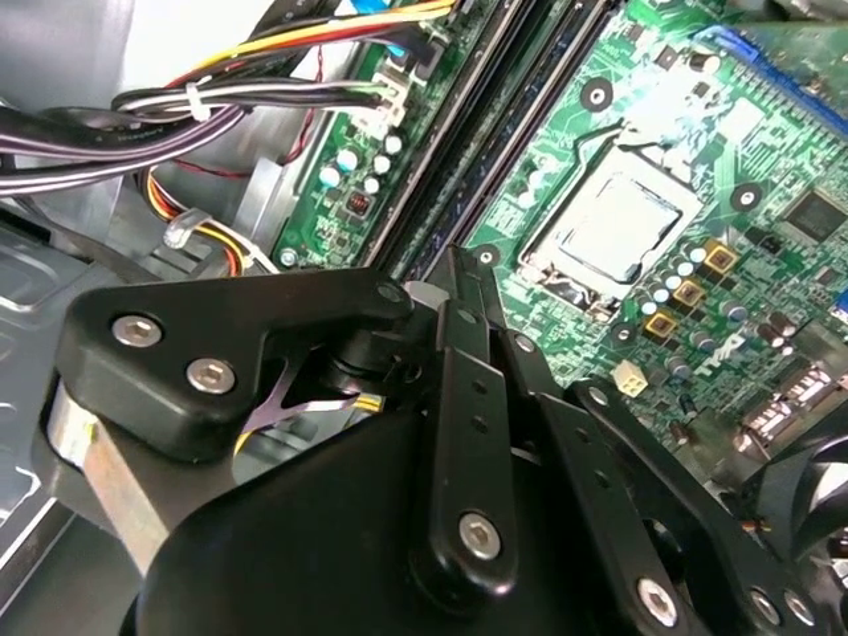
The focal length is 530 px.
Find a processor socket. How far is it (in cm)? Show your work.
Pixel: (626, 212)
Endpoints: (556, 294), (660, 169)
Span in pixels = √((660 - 556)² + (294 - 169)²) = 163 px
Physical span ≈ 6.4 cm
Distance = focal length · physical span / span in pixels = 530 · 6.4 / 163 = 20.8 cm
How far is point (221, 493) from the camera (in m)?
0.071
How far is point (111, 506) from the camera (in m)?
0.073
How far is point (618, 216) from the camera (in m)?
0.208
